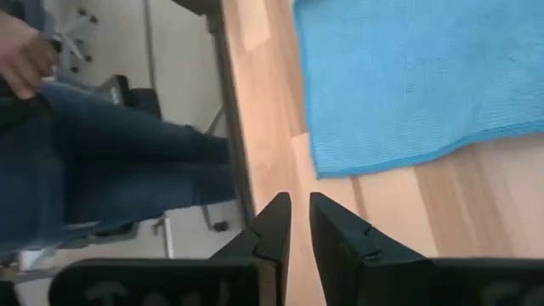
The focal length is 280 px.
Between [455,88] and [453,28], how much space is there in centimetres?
3.8

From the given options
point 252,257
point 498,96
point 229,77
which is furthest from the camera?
point 229,77

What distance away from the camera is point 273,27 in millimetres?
258

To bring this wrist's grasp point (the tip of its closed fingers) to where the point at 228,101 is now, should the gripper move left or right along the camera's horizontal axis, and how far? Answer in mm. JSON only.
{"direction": "left", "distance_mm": 57}

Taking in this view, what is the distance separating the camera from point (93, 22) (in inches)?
99.47

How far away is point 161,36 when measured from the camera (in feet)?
5.946

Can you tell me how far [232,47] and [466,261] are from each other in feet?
0.958

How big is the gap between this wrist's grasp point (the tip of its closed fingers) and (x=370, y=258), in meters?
0.052

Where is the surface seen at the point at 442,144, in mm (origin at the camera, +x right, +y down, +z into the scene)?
(105, -6, 170)

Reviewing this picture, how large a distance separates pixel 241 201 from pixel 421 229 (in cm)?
15.5

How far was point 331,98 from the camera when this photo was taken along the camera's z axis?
217mm

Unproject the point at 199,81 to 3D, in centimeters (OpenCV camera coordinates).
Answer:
(-40.8, -40.9, 153.7)

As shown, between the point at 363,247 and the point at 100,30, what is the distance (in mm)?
3033

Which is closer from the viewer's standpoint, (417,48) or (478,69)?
(478,69)

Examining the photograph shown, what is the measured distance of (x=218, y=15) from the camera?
0.999 feet

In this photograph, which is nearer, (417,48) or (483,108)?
(483,108)

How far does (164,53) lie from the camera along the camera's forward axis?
177.1cm

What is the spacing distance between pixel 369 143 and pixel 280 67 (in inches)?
4.21

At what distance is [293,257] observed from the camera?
229 millimetres

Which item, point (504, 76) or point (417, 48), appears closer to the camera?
point (504, 76)

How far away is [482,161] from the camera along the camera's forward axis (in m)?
0.158

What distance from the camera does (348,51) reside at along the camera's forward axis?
0.691ft

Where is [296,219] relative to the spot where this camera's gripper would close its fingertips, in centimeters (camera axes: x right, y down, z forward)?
(0.9, 3.5, 12.1)

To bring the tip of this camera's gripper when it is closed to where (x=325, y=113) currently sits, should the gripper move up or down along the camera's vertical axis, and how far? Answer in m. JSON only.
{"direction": "up", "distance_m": 0.051}

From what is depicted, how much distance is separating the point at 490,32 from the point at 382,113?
0.073 meters

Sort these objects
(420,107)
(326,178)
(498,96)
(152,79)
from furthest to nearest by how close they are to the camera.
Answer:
(152,79) > (326,178) > (420,107) > (498,96)

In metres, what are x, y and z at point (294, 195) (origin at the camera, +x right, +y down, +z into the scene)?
(0.018, 0.035, 0.233)
